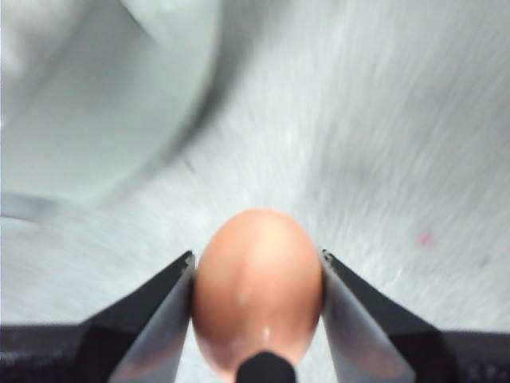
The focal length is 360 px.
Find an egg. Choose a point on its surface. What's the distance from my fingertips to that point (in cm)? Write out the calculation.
Where the fingertips would meet: at (261, 259), depth ≈ 13.4 cm
Egg: at (257, 289), depth ≈ 10.1 cm
Ahead = object depth - fingertip depth = 10.1 - 13.4 = -3.3 cm
Right of the fingertips ≈ -0.1 cm
Down from the fingertips ≈ 0.2 cm
Straight-line distance = sqrt(ahead^2 + right^2 + down^2) = sqrt((-3.3)^2 + (-0.1)^2 + 0.2^2) = 3.3 cm
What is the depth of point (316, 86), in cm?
23.5
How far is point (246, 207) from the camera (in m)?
0.24
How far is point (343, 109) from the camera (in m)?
0.23
